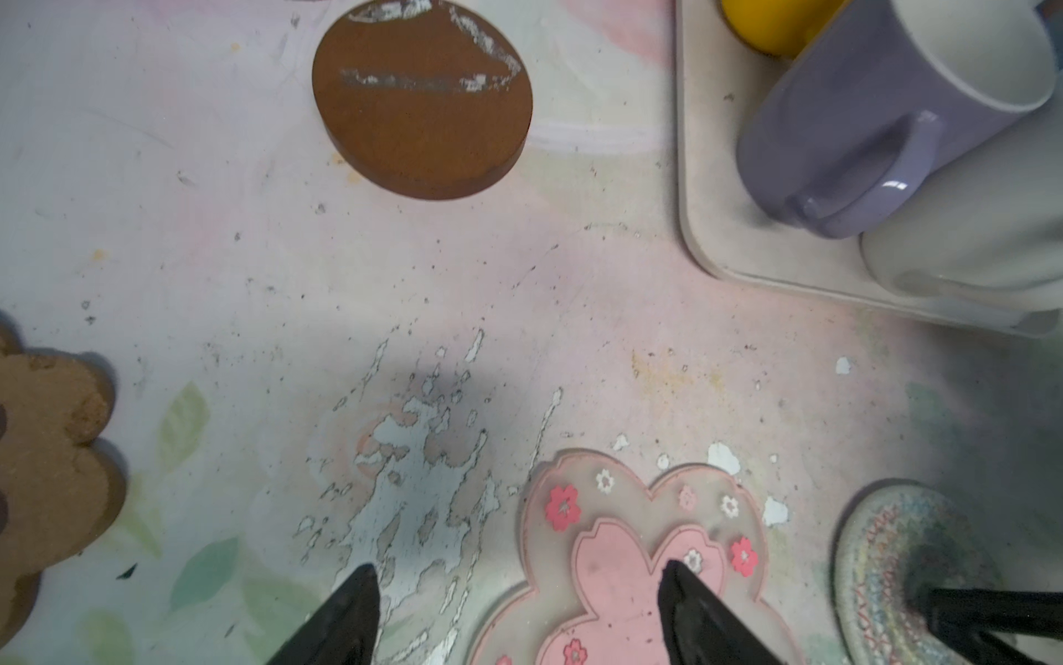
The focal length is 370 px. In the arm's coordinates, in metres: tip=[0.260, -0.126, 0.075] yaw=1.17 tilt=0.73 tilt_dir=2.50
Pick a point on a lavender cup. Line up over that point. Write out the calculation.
Lavender cup: pixel (863, 126)
Going straight down, the gripper lands at: (480, 530)
Error right in the image ~ 0.157 m
Error up in the image ~ 0.160 m
Image right, in the arm's axes = (cos(yaw), sin(yaw)) = (cos(1.17), sin(1.17)) = (0.390, 0.921)
Image up, in the arm's axes = (-sin(yaw), cos(yaw)) = (-0.921, 0.390)
Move = error right * image right + error up * image up = 0.157 * (0.390, 0.921) + 0.160 * (-0.921, 0.390) = (-0.086, 0.207) m
Goal = tip + move = (0.260, -0.126) + (-0.086, 0.207) = (0.174, 0.081) m
Length of the move = sqrt((-0.086)**2 + 0.207**2) = 0.224 m
Lined up to begin with (within 0.02 m)? 0.224 >= 0.02, so no
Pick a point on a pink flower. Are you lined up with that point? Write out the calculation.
Pink flower: pixel (620, 553)
Going straight down, the gripper lands at: (480, 530)
Error right in the image ~ 0.063 m
Error up in the image ~ -0.011 m
Image right, in the arm's axes = (cos(yaw), sin(yaw)) = (cos(1.17), sin(1.17)) = (0.390, 0.921)
Image up, in the arm's axes = (-sin(yaw), cos(yaw)) = (-0.921, 0.390)
Move = error right * image right + error up * image up = 0.063 * (0.390, 0.921) + (-0.011) * (-0.921, 0.390) = (0.035, 0.054) m
Goal = tip + move = (0.260, -0.126) + (0.035, 0.054) = (0.295, -0.072) m
Length of the move = sqrt(0.035**2 + 0.054**2) = 0.064 m
Lined up (within 0.02 m)? 0.064 >= 0.02, so no
